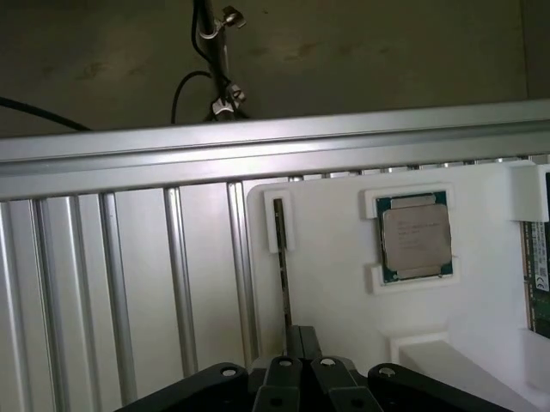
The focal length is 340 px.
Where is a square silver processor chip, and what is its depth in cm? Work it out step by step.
Pixel: (417, 229)
Edges: (415, 205), (419, 276)
Apparent span = sqrt((419 - 415)^2 + (276 - 205)^2) = 71 px
Real span ≈ 4.4 cm
Depth = focal length * real span / apparent span = 340 * 4.4 / 71 = 21.1 cm
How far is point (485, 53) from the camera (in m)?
1.131
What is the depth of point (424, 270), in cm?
20.5
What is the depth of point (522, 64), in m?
1.143
